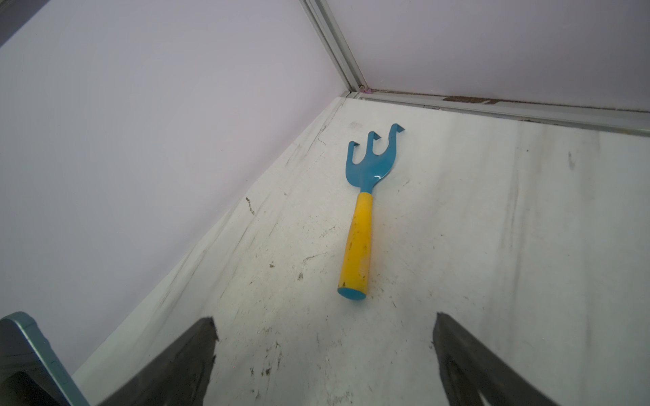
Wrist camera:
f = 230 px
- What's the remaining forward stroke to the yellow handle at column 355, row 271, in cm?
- 8.8 centimetres or so.
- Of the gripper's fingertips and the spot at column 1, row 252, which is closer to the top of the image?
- The spot at column 1, row 252 is closer to the top edge than the gripper's fingertips.
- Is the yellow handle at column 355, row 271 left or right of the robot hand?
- right
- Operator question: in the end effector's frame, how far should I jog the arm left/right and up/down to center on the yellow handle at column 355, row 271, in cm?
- Go 2.9 centimetres right and 5.4 centimetres down.
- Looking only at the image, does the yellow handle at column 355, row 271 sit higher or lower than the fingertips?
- In the image, the yellow handle at column 355, row 271 appears higher than the fingertips.
